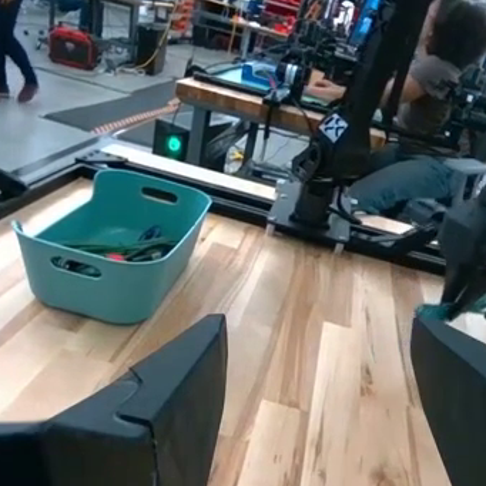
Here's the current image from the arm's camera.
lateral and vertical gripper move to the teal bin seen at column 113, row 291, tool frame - left 170mm, down 114mm
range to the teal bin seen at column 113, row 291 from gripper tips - 349mm
